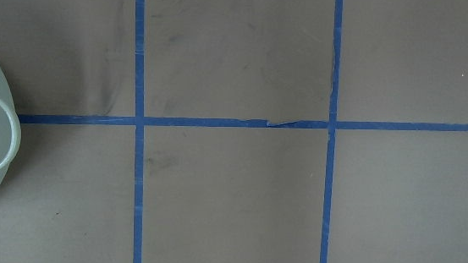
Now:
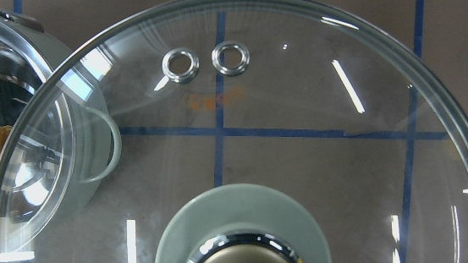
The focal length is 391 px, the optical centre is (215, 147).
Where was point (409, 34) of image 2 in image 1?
[329, 25]
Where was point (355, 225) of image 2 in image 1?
[278, 215]
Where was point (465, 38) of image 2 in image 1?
[381, 31]
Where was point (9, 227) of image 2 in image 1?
out of view
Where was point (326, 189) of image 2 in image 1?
[250, 180]
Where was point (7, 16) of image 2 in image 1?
out of view
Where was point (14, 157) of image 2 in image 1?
out of view
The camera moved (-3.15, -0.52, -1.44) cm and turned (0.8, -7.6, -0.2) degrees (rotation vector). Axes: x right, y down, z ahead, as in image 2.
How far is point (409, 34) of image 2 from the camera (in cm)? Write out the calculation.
Match in image 1: (329, 25)
Lens distortion: small
Without the rotation = (329, 25) rotated by (-0.8, 7.6, 0.2) degrees = (388, 26)
Shift in x = 388 - 409 = -21 px
Pixels from centre = 388 - 215 = 173 px
Depth = (focal length × move right - pixels from centre × move ahead) / shift = (391 × (-3.15) - 173 × (-1.44)) / (-21) = (-1231.65 - (-249.12)) / (-21) = -982.53 / (-21) = 46.8 cm
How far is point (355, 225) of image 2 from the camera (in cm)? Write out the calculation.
Match in image 1: (278, 215)
Lens distortion: small
Without the rotation = (278, 215) rotated by (-0.8, 7.6, 0.2) degrees = (333, 223)
Shift in x = 333 - 355 = -22 px
Pixels from centre = 333 - 215 = 118 px
Depth = (focal length × move right - pixels from centre × move ahead) / shift = (391 × (-3.15) - 118 × (-1.44)) / (-22) = (-1231.65 - (-169.92)) / (-22) = -1061.73 / (-22) = 48.3 cm
